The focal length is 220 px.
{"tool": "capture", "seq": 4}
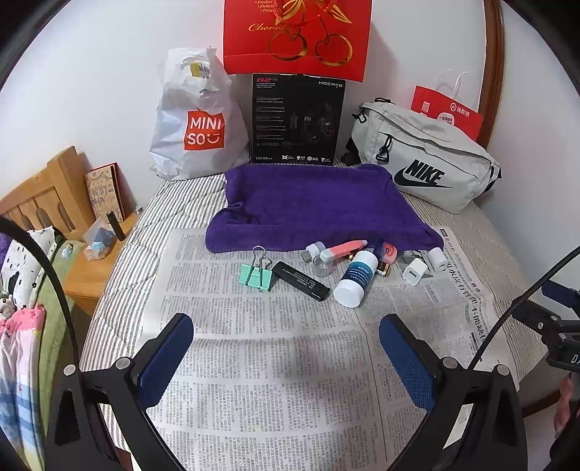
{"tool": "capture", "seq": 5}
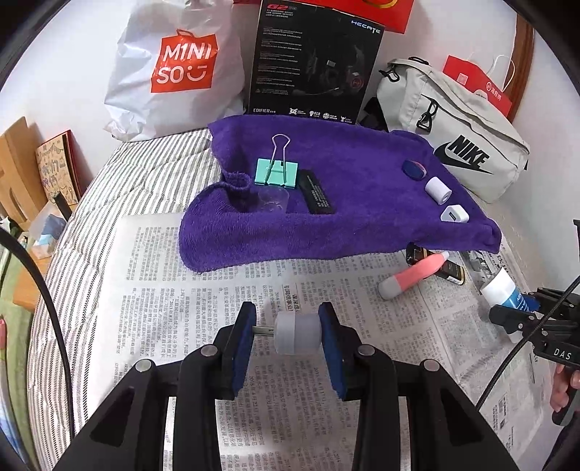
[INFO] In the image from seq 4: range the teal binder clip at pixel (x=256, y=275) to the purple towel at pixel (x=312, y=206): 19 cm
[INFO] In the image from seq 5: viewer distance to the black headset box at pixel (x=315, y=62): 27 cm
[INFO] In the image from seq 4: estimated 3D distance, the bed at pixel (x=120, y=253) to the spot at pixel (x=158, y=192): 19 cm
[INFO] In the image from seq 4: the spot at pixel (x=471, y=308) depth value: 25 cm
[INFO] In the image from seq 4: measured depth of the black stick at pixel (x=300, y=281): 28 cm
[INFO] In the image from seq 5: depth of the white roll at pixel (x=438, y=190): 25 cm
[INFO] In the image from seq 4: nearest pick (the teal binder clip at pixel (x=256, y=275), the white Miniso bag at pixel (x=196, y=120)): The teal binder clip
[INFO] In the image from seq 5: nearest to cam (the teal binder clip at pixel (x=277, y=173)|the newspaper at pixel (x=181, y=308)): The newspaper
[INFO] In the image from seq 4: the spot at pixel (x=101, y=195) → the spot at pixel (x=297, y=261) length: 76 cm
